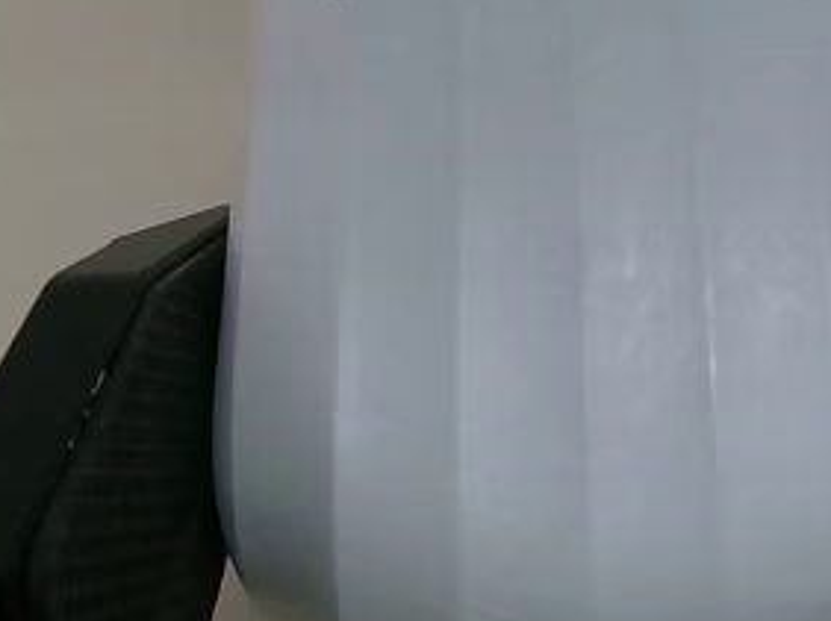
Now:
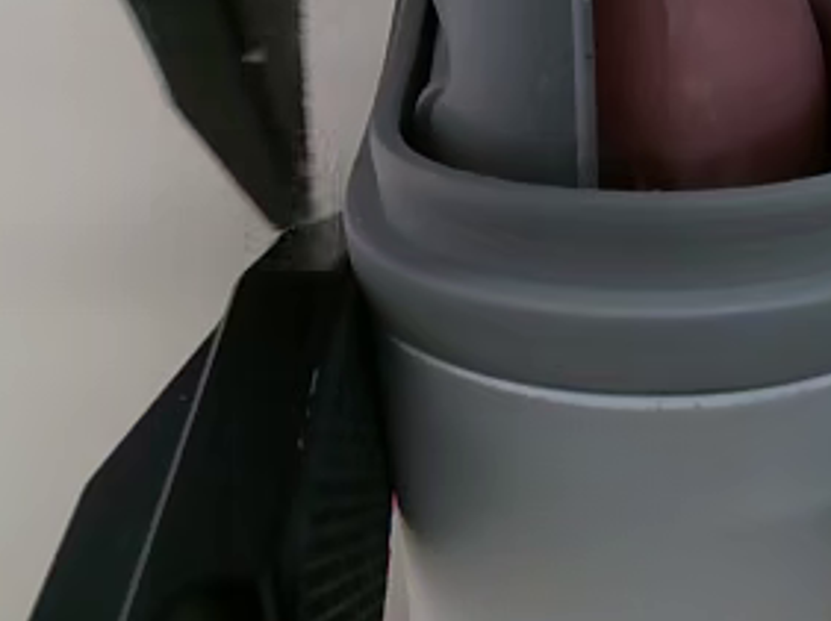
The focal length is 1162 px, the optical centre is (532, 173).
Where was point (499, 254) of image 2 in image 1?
moved
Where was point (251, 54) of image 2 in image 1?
moved
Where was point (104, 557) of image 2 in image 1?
on the gripper
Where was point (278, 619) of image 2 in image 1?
on the gripper
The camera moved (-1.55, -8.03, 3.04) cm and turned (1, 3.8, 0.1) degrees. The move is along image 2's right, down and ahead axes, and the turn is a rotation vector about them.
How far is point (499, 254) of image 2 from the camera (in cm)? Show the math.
In image 1: it moved, so can't triangulate
Depth by eye ≈ 7.0 cm
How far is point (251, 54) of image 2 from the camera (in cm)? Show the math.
In image 1: it moved, so can't triangulate
Depth by eye ≈ 7.7 cm
